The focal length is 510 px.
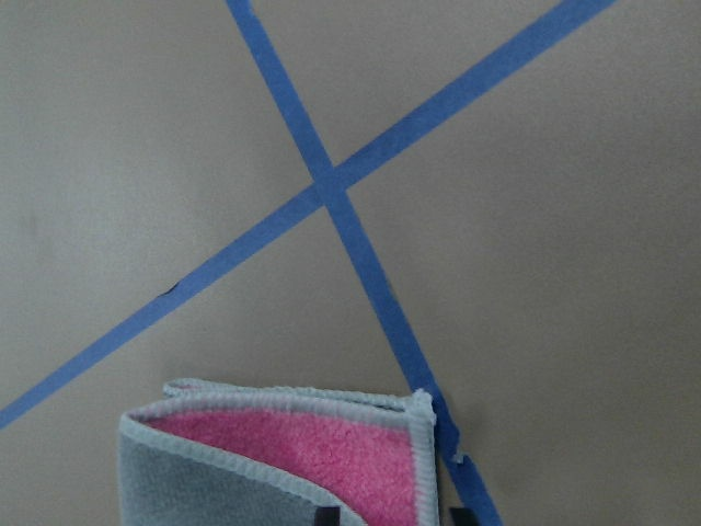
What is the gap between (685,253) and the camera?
0.138 m

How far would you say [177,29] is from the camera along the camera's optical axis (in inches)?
9.16

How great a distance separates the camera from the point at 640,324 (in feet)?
0.469

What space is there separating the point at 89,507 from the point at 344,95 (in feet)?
0.802

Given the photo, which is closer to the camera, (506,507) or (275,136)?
(506,507)

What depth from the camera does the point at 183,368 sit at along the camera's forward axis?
23.0 cm

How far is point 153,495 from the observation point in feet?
0.624

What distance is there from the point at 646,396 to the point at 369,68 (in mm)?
139

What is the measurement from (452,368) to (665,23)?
119mm

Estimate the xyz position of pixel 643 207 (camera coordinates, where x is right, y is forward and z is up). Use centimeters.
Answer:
(8.3, 14.3, 1.5)

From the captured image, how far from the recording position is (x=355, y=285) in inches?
7.35

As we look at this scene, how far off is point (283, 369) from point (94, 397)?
0.123m

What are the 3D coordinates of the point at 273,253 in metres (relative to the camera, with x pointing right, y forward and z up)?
(-0.031, 0.205, 0.003)

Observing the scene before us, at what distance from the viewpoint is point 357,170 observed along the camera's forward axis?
0.612ft

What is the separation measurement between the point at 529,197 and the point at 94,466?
248 millimetres

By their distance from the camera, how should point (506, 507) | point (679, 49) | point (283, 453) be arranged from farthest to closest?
point (283, 453) → point (506, 507) → point (679, 49)

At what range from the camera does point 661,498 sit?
14.0cm

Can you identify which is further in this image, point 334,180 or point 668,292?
point 334,180

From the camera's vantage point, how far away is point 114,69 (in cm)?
25.5

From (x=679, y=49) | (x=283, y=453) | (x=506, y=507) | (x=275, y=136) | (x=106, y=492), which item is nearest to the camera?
(x=679, y=49)

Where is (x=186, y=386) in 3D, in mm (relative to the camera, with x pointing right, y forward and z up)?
(-70, 215, -53)

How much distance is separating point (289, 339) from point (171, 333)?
6.7 cm
